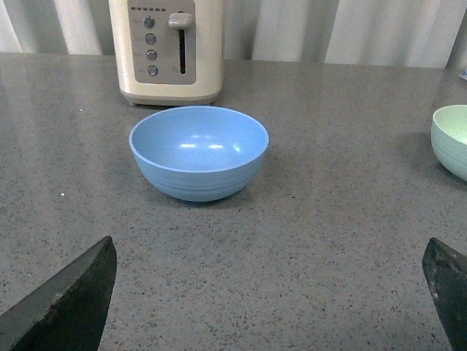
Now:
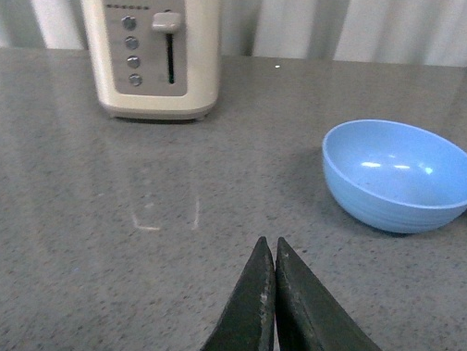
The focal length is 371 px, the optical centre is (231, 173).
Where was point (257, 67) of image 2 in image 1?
[256, 68]
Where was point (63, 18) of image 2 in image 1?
[85, 27]
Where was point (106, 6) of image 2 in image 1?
[131, 8]
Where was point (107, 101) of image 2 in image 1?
[128, 89]
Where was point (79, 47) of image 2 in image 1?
[98, 53]
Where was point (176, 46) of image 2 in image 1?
[187, 42]
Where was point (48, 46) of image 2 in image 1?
[71, 53]
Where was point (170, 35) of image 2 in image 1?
[182, 32]
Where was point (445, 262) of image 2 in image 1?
[408, 205]
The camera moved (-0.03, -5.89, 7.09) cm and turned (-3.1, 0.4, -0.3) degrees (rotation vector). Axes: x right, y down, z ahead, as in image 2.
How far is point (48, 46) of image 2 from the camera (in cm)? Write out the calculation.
Same point in image 1: (71, 53)
Lens distortion: small
Without the rotation = (71, 53) rotated by (3.1, -0.4, 0.3) degrees = (65, 29)
Parallax in x = 65 - 48 = 17 px
Pixels from centre = 65 - 231 = -166 px
Depth = (focal length * move right - pixels from centre * move ahead) / parallax = (371 * (-0.03) - (-166) * 7.09) / 17 = (-11.13 - (-1176.94)) / 17 = 1165.81 / 17 = 68.6 cm
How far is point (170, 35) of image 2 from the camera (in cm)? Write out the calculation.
Same point in image 1: (182, 32)
Lens distortion: small
Without the rotation = (182, 32) rotated by (3.1, -0.4, 0.3) degrees = (179, 8)
Parallax in y = 8 - 35 = -27 px
Pixels from centre = 8 - 173 = -165 px
Depth = (focal length * move down - pixels from centre * move ahead) / parallax = (371 * (-5.89) - (-165) * 7.09) / (-27) = (-2185.19 - (-1169.85)) / (-27) = -1015.34 / (-27) = 37.6 cm
